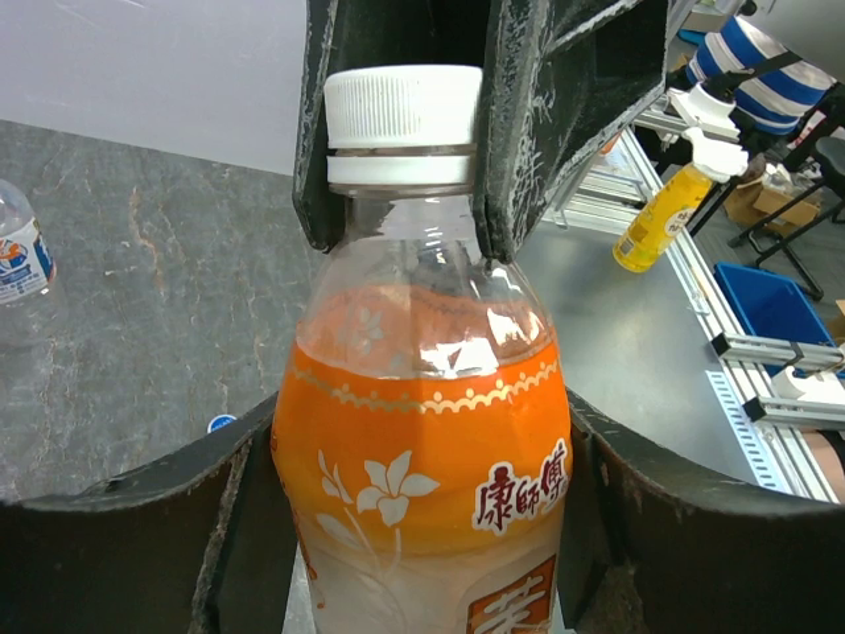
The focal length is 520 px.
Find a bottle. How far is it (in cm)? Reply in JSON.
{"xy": [420, 445], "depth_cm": 7.9}
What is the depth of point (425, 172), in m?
0.083
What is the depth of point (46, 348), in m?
0.491
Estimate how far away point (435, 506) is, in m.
0.080
